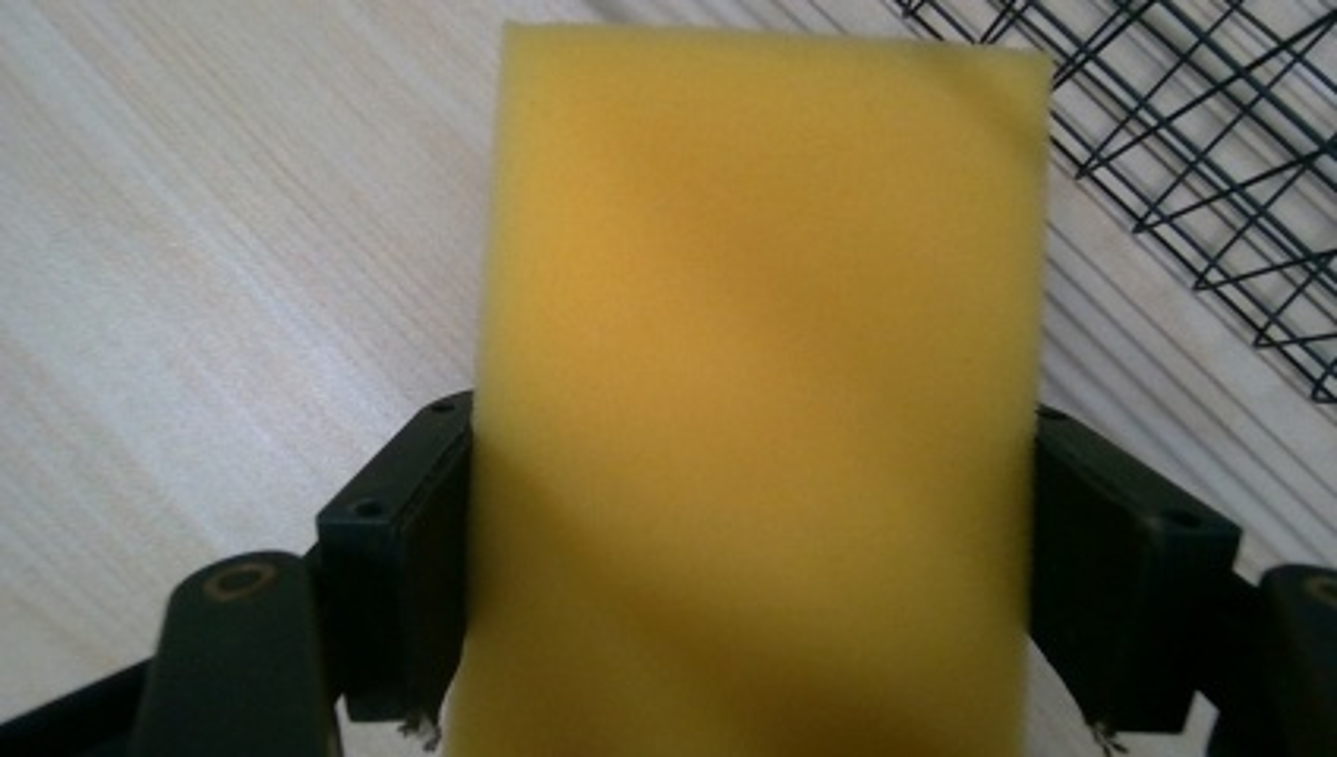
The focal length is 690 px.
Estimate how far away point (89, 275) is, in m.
0.119
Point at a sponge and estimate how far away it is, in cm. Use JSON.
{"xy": [758, 351], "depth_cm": 8.1}
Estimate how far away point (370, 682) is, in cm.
6.8
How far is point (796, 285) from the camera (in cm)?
8.2
